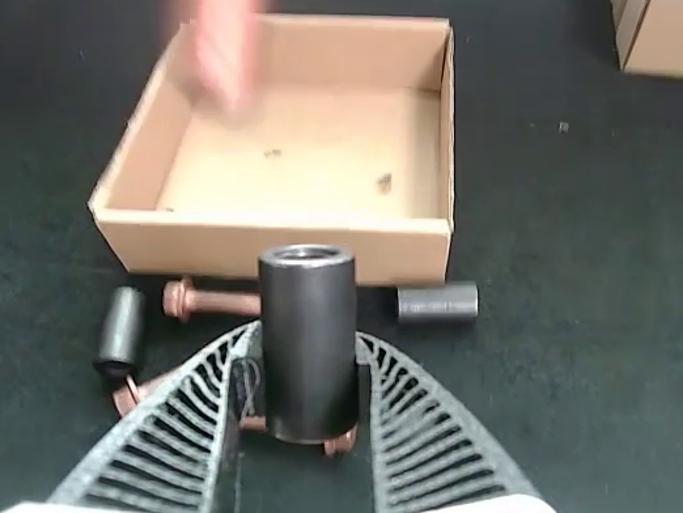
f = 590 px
Input: What's the camera's distance to the box near (276, 234)? [cm]
Output: 25.9
Input: how far is it the sleeve near (305, 321) to the surface at (526, 46)
[cm]
Output: 34.8
Input: Distance between the surface at (156, 177) and the surface at (149, 512) please
[cm]
Output: 25.3
Input: camera to the sleeve near (305, 321) distance pls
[cm]
Output: 11.5
Input: Distance of the surface at (149, 512) from the lens? [cm]
Output: 8.3
